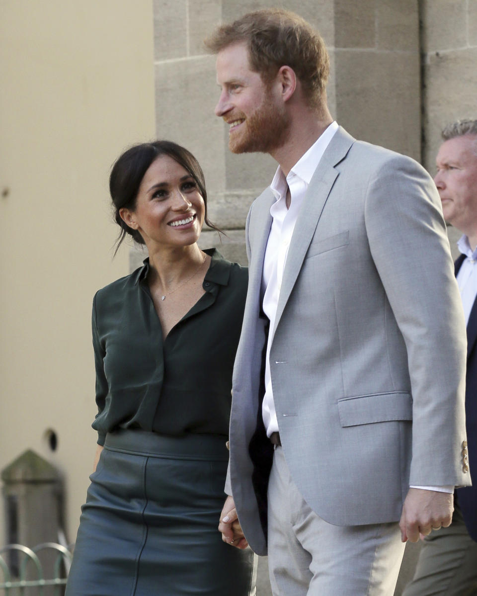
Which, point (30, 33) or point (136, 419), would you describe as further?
point (30, 33)

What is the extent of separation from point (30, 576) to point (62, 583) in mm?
393

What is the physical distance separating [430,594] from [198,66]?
3387 millimetres

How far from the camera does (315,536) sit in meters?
5.44

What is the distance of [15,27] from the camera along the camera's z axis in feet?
44.3

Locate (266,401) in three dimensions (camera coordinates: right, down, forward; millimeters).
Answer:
(73, 270, 5762)

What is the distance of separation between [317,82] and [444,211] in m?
2.14

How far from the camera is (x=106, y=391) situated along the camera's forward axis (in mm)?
7578

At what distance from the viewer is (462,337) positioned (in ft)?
17.1

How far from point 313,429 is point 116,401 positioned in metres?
1.81

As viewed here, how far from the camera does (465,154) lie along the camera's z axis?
26.1ft

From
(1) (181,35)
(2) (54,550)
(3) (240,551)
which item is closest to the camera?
(3) (240,551)

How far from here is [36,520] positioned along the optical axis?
12.7 metres

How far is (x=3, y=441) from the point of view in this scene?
1373 centimetres

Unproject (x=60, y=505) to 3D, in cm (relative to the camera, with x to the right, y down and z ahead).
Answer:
(-104, 121, 1295)

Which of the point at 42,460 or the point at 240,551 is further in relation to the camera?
the point at 42,460

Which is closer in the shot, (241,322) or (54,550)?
(241,322)

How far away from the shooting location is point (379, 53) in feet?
32.3

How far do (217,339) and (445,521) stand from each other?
2.02 m

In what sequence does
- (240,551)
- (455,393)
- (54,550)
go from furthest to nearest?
(54,550) → (240,551) → (455,393)

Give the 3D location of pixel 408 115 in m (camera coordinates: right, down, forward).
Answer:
(0.76, -0.82, 9.99)

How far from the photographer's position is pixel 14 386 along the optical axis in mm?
13641

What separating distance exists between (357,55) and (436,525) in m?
4.94
